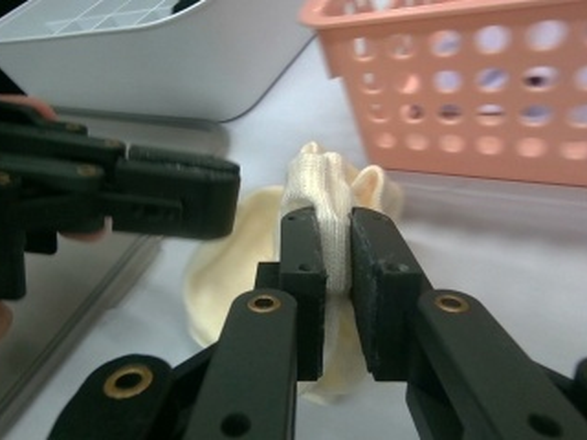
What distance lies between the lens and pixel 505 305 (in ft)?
0.460

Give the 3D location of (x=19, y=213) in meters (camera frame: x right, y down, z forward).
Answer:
(-0.072, -0.002, 0.106)

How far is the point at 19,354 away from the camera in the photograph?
0.667ft

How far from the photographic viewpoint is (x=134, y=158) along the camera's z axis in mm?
135

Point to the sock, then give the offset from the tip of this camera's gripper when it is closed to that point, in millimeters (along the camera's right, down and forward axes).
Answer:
(221, 255), offset (-43, 9, 62)

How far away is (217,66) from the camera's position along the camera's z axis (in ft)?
0.825

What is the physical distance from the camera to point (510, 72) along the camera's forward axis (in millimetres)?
132

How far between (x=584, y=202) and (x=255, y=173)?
162 mm

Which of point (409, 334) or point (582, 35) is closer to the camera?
point (409, 334)

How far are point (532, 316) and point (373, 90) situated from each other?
4.10 inches

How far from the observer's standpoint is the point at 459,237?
0.164m

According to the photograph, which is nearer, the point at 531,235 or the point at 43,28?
the point at 531,235

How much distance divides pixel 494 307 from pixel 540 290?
0.017m

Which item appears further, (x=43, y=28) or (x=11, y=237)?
(x=43, y=28)

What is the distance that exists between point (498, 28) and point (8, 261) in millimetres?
166

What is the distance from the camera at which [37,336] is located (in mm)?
207

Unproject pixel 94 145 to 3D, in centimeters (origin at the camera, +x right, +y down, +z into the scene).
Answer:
(-7.2, -2.7, 14.6)

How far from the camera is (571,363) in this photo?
12.2cm
